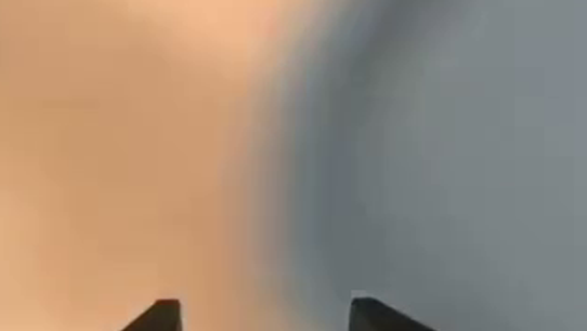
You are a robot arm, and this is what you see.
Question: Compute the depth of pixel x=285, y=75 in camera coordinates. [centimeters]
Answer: 15.8 centimeters

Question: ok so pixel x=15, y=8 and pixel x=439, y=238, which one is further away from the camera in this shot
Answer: pixel x=15, y=8

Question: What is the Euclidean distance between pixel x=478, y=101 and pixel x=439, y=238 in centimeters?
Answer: 3.3 centimeters

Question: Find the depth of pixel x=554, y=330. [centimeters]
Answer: 14.2 centimeters

